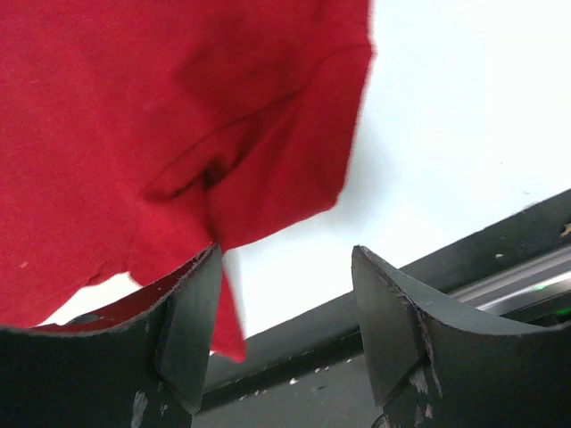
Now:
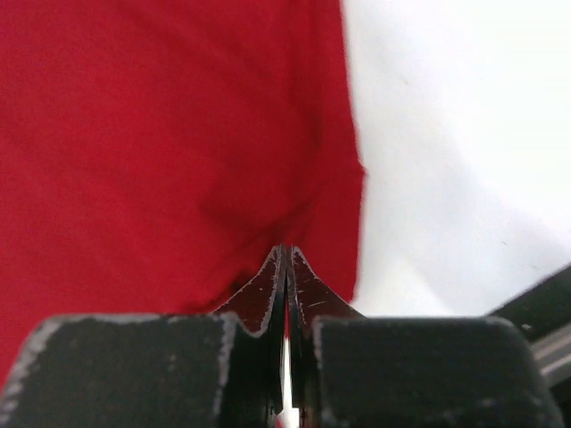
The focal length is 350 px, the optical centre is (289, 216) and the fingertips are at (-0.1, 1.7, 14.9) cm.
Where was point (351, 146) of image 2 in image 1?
[362, 16]
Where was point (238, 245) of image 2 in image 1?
[214, 128]
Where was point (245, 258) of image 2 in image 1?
[221, 144]
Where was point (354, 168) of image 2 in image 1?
[361, 42]
